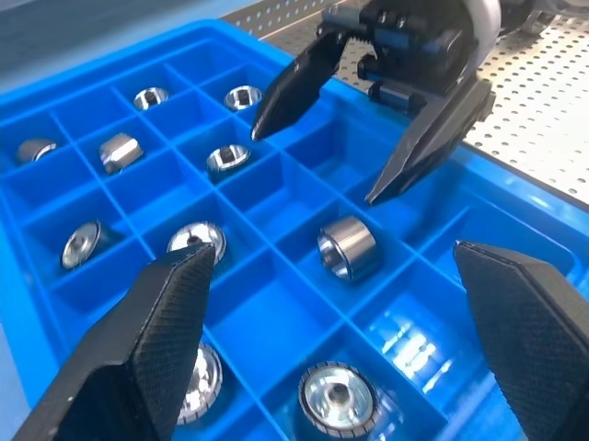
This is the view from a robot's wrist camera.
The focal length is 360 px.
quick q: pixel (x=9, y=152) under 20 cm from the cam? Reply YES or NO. NO
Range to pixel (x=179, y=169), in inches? about 10.4 in
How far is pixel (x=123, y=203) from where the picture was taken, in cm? about 25.1 cm
